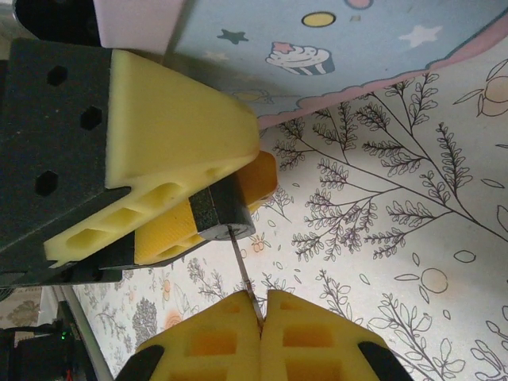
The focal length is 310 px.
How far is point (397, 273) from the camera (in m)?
0.12
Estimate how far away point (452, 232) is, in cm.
11.0
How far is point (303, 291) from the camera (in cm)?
15.6
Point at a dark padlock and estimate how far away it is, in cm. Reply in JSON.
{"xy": [221, 216], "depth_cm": 9.3}
